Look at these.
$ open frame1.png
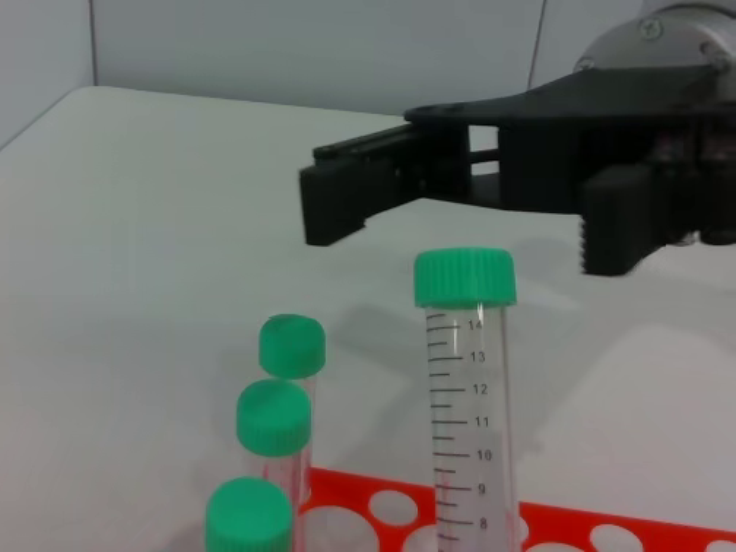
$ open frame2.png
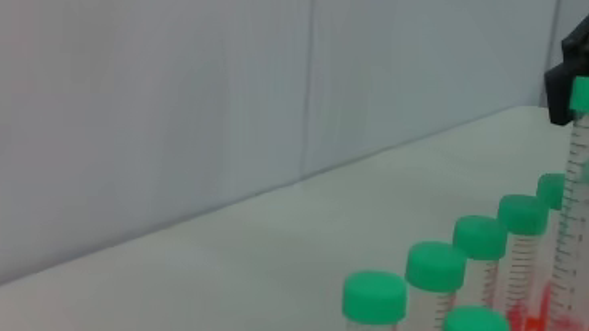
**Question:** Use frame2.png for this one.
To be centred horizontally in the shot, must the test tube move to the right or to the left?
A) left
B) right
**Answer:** A) left

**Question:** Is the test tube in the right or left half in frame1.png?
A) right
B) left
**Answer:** B) left

